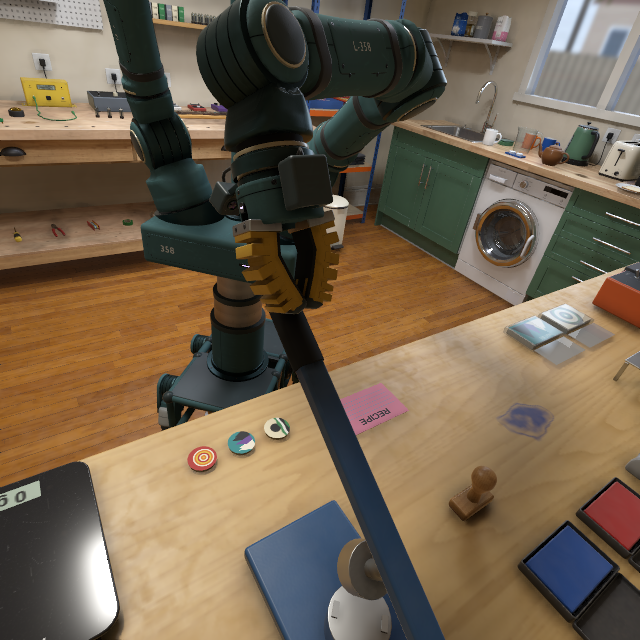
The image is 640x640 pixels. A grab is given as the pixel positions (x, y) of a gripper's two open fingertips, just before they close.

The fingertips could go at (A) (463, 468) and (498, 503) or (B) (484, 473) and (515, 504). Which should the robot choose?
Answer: A

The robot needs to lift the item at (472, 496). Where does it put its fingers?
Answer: [[465, 470], [496, 501]]

